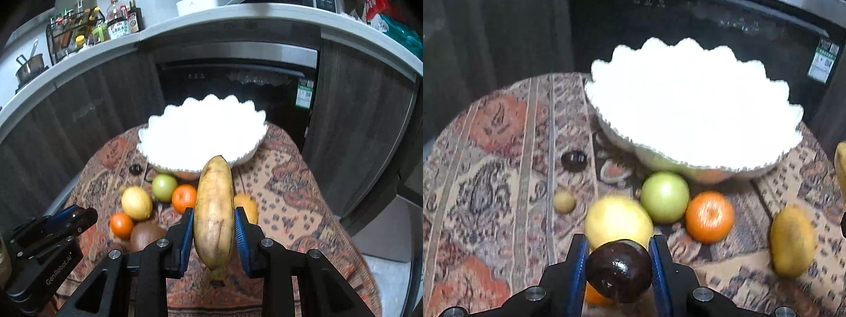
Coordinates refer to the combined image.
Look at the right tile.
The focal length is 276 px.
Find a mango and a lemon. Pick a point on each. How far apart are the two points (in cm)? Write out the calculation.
Mango: pixel (792, 240), depth ≈ 22.0 cm
Lemon: pixel (617, 223), depth ≈ 22.3 cm
Difference across the image ≈ 16.9 cm
Depth difference = 22.3 - 22.0 = 0.3 cm
Distance = sqrt(difference across the image^2 + depth difference^2) = sqrt(16.9^2 + 0.3^2) = 16.9 cm
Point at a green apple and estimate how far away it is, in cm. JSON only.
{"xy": [664, 196], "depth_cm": 25.3}
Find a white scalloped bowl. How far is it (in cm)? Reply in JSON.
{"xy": [694, 119], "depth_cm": 37.5}
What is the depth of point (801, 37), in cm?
37.6
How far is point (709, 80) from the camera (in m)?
0.41
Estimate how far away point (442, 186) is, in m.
0.30
